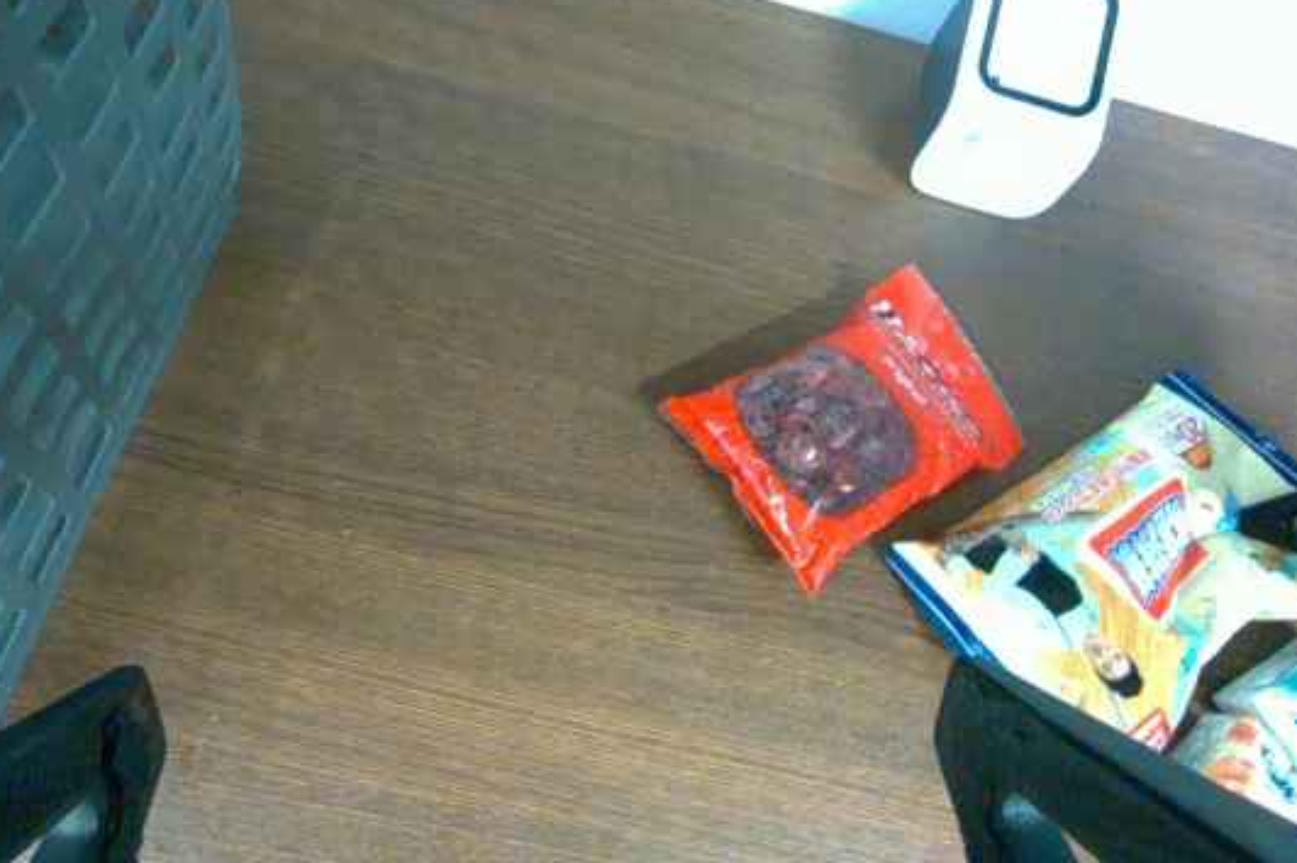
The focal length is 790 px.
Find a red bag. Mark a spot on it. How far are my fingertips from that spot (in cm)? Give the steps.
Where the fingertips would meet: pixel (547, 707), depth ~ 9.5 cm
Red bag: pixel (842, 432), depth ~ 38.1 cm
Ahead = object depth - fingertip depth = 38.1 - 9.5 = 28.6 cm
Right of the fingertips ~ 13.9 cm
Down from the fingertips ~ -3.1 cm
Distance = sqrt(ahead**2 + right**2 + down**2) = sqrt(28.6**2 + 13.9**2 + (-3.1)**2) = 31.9 cm
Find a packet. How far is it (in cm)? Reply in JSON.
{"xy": [1086, 586], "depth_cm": 36.5}
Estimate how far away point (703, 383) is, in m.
0.418
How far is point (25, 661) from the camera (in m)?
0.320
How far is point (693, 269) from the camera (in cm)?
44.5
